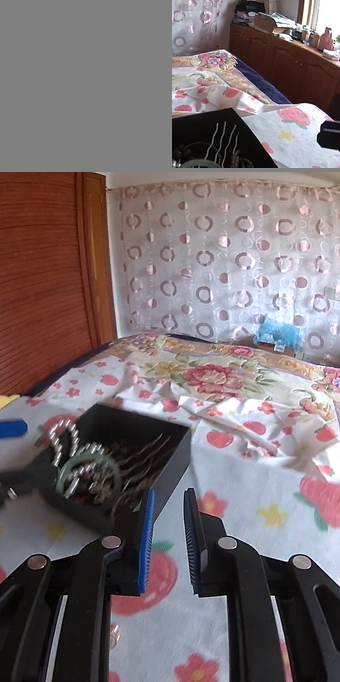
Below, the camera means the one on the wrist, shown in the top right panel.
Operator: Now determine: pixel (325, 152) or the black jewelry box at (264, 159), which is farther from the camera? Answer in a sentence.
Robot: Given pixel (325, 152) and the black jewelry box at (264, 159), the farther one from the lens is pixel (325, 152).
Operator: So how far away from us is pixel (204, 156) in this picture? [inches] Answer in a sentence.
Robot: The range from the camera to pixel (204, 156) is 8.2 inches.
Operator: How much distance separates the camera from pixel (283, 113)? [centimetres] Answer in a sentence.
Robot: The estimated depth of pixel (283, 113) from the camera is 37.2 centimetres.
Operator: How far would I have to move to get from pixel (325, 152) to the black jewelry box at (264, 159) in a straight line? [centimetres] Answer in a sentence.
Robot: Measured point to point, pixel (325, 152) and the black jewelry box at (264, 159) are 17.2 centimetres apart.
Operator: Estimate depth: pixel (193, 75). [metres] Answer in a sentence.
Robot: The camera is separated from pixel (193, 75) by 1.072 metres.
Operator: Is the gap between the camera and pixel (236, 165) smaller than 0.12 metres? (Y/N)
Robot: N
